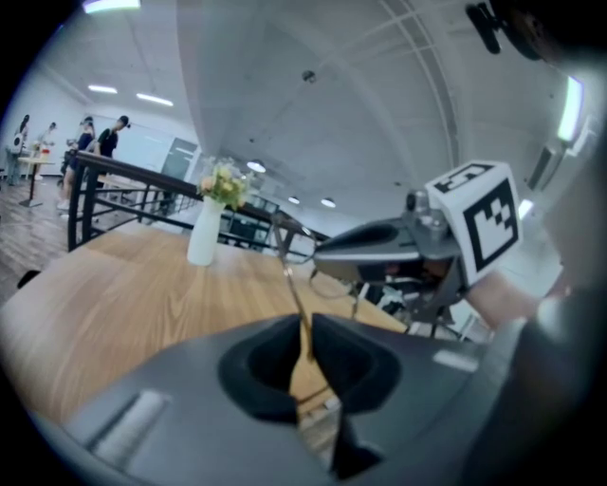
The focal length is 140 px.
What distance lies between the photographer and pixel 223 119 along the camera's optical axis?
2.48 meters

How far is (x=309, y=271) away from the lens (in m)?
0.91

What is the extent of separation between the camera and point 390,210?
4.92 metres

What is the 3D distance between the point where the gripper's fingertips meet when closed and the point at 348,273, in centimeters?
4.6

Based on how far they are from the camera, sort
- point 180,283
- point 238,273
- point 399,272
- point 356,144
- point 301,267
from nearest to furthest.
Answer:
1. point 399,272
2. point 180,283
3. point 238,273
4. point 301,267
5. point 356,144

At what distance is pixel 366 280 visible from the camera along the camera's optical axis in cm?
12.4

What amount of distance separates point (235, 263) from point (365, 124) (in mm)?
3605

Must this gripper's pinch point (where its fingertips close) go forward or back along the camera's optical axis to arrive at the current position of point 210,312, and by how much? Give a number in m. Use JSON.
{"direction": "forward", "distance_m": 0.159}

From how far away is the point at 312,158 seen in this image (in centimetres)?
414.6

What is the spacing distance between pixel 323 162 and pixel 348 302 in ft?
15.13

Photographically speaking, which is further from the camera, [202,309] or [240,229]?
[240,229]

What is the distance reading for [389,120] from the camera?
207.3 centimetres

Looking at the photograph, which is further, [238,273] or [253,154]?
[253,154]

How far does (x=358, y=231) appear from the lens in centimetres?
15.8

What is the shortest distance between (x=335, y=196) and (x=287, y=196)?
7.382ft

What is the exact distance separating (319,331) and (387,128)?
3.73 m

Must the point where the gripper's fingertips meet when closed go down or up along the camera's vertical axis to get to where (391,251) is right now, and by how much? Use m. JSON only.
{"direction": "up", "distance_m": 0.046}

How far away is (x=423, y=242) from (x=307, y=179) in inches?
233.42

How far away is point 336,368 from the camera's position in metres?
0.07

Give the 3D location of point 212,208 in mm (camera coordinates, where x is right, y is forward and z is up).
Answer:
(-303, 418, 113)

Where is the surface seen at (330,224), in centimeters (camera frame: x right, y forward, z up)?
(115.1, 635.1, 81.9)

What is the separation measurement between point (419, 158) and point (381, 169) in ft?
3.67

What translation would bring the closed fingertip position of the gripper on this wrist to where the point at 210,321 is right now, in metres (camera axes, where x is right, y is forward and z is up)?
(-0.208, 0.137, -0.113)

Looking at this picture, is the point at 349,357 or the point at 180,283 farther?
the point at 180,283

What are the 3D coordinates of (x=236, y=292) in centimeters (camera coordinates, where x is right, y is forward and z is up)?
(-20.3, 38.8, -14.9)

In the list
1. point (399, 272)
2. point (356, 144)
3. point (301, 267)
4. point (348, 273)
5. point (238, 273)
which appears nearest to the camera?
point (399, 272)

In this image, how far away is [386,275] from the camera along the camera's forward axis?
113mm
